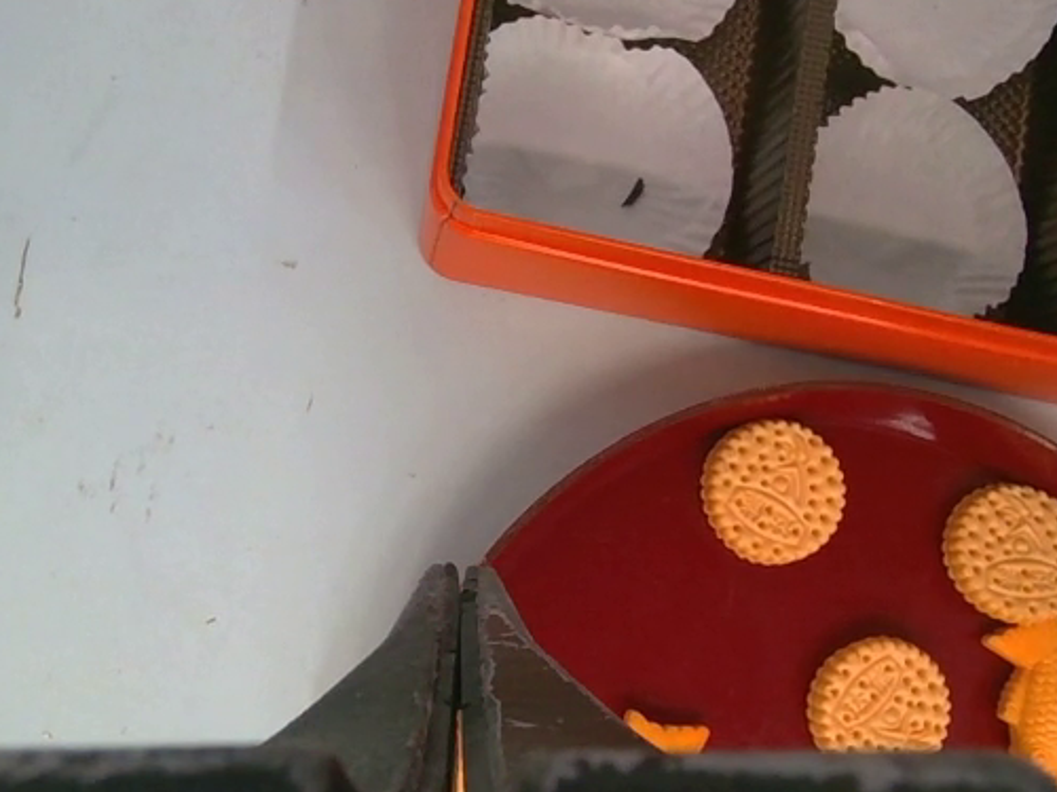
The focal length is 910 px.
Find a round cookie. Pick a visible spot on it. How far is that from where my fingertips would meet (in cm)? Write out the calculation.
Where the fingertips would meet: pixel (462, 587), depth ≈ 14.9 cm
Round cookie: pixel (774, 491), depth ≈ 29.8 cm
Ahead = object depth − fingertip depth = 29.8 − 14.9 = 14.9 cm
Right of the fingertips ≈ 10.1 cm
Down from the fingertips ≈ -1.4 cm
Straight-line distance = √(ahead² + right² + down²) = √(14.9² + 10.1² + (-1.4)²) = 18.1 cm
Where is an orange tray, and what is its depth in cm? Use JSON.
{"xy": [502, 252], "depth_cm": 26.1}
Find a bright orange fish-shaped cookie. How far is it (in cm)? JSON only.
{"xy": [1055, 706], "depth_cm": 30.1}
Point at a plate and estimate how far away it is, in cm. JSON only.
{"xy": [694, 634], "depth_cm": 30.2}
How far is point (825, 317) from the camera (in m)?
0.265
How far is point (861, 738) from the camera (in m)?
0.298
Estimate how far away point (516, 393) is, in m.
0.303
